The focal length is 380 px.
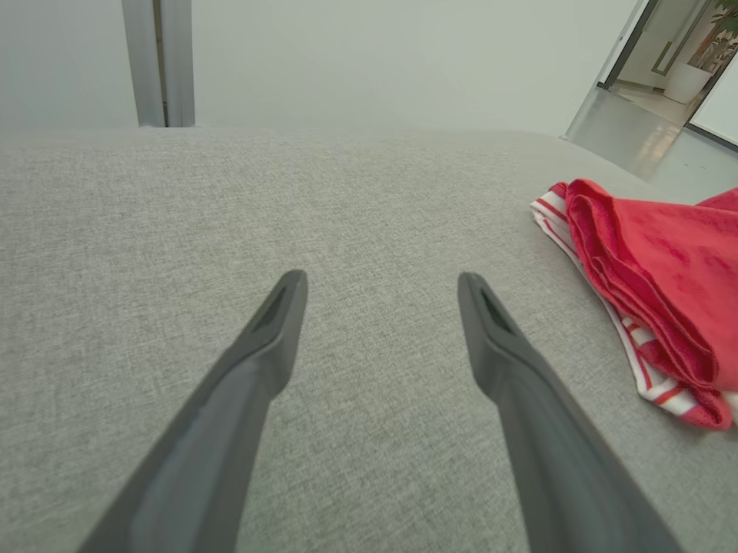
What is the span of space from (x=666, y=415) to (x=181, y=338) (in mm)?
214

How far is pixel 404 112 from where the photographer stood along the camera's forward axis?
0.725 meters

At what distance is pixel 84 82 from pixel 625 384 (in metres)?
0.628

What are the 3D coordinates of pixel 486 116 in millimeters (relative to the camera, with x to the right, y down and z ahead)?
(268, -366, 838)

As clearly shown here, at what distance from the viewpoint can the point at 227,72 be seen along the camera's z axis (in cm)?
52.7

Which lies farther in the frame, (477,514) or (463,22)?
(463,22)

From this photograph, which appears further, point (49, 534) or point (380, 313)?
point (380, 313)

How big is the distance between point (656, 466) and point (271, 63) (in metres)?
0.621

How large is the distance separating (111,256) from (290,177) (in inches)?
4.59

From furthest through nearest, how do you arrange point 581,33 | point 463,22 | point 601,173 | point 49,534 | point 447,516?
point 581,33 → point 463,22 → point 601,173 → point 447,516 → point 49,534

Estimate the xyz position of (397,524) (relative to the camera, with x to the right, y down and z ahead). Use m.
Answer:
(0.009, 0.073, 0.111)

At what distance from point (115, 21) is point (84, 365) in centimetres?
50.3

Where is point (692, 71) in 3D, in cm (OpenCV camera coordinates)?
(306.9, -195.1, 333.8)

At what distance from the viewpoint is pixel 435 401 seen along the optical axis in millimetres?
143

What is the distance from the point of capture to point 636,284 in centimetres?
19.8

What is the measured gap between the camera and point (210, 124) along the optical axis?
1.853ft

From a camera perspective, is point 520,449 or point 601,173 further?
point 601,173

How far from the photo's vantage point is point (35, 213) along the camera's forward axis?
0.166 metres

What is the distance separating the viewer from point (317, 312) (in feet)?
0.522

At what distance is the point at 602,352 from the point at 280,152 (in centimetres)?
23.9

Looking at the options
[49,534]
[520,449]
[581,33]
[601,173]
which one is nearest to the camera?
[520,449]

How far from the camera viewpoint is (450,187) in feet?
0.930

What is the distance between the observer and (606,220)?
229 millimetres
